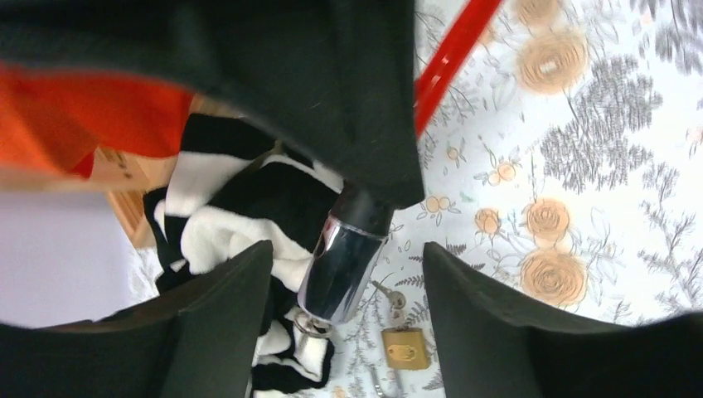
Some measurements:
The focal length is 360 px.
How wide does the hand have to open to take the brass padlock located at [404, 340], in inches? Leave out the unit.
1.4
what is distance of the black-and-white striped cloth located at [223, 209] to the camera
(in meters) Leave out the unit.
0.277
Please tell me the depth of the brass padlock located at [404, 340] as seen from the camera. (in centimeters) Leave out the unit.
29.3
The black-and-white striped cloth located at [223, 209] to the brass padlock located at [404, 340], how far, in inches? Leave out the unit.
7.1
